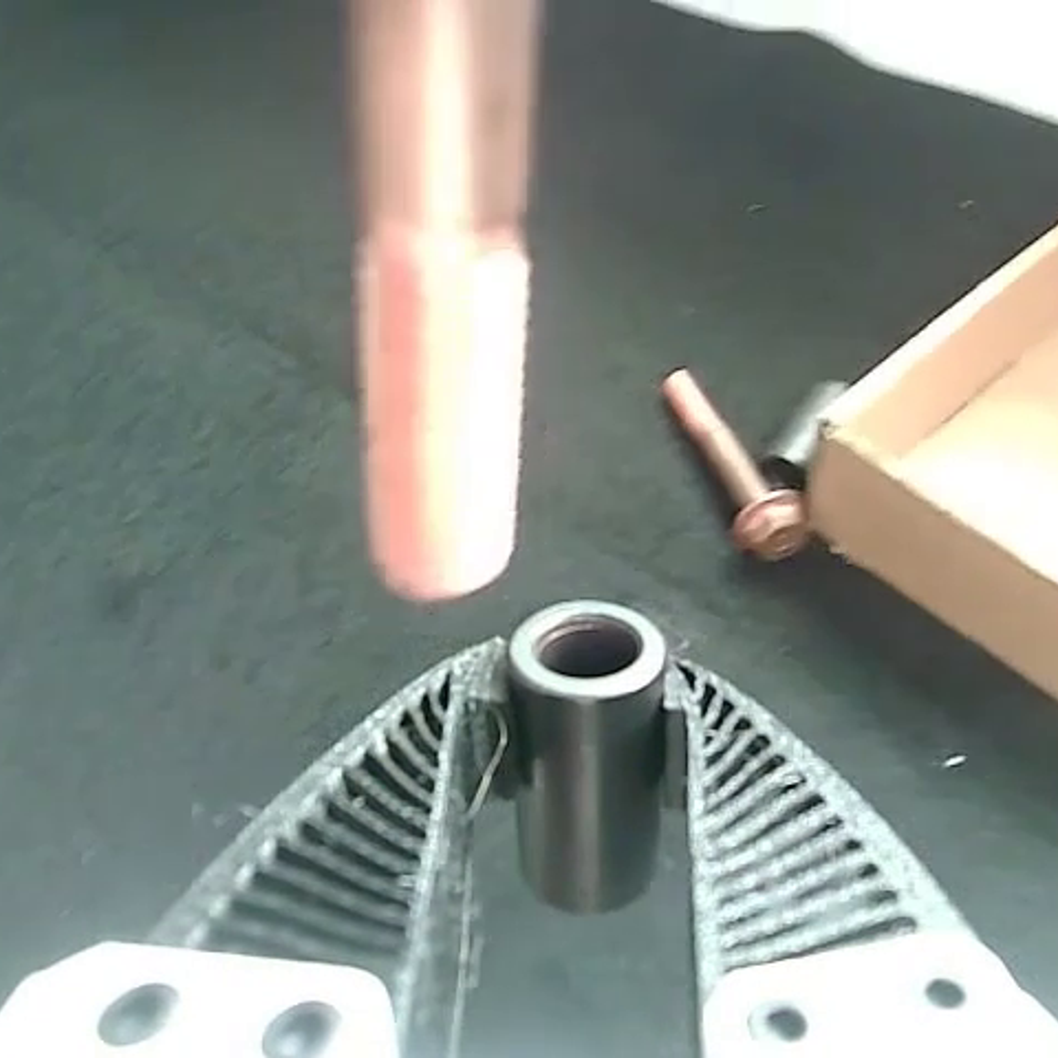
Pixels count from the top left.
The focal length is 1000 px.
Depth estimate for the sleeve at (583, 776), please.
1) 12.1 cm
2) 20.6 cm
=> 1
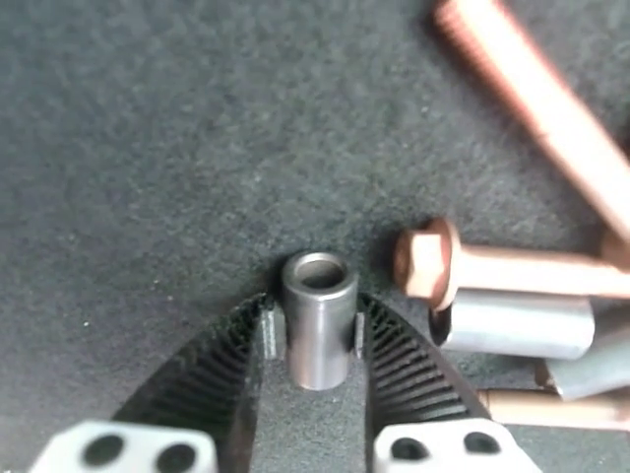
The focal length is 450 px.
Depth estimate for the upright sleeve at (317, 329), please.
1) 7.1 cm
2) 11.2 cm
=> 2
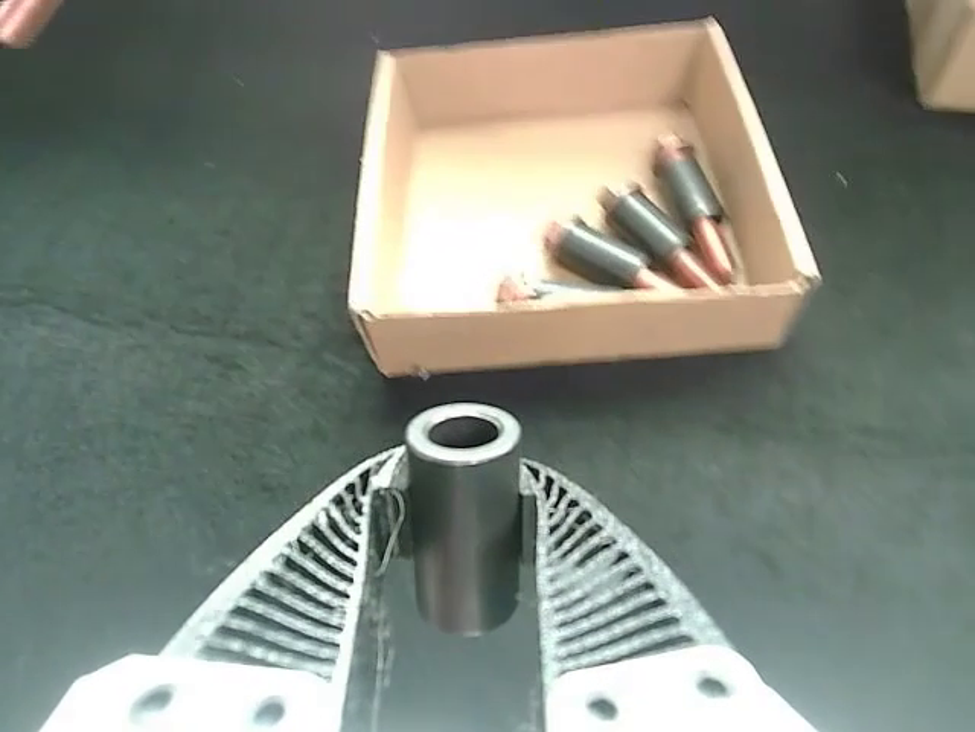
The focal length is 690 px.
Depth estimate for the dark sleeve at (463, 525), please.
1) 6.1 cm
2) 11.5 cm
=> 2
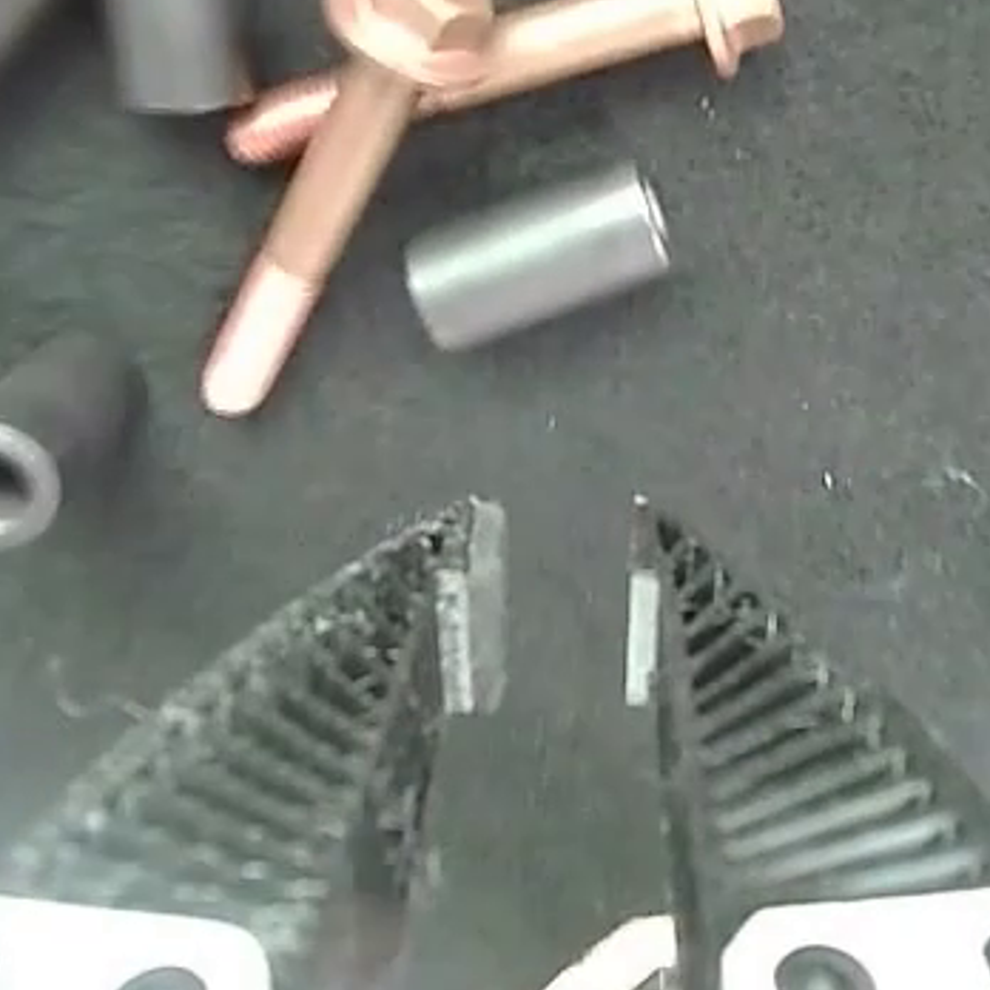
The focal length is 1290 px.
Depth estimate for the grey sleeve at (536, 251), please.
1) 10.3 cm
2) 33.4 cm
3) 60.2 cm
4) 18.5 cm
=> 4
